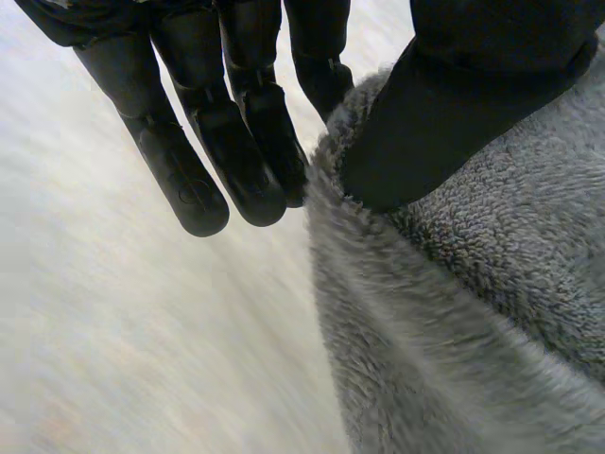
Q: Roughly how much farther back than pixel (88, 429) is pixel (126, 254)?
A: 0.085 m.
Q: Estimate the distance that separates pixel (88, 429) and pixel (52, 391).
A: 0.063 m.
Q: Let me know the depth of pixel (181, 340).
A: 0.500 m.
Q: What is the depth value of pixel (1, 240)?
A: 0.484 m.
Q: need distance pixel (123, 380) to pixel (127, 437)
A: 0.065 m.
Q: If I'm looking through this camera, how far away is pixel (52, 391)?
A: 0.440 m.
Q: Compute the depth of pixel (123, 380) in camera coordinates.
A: 0.464 m.
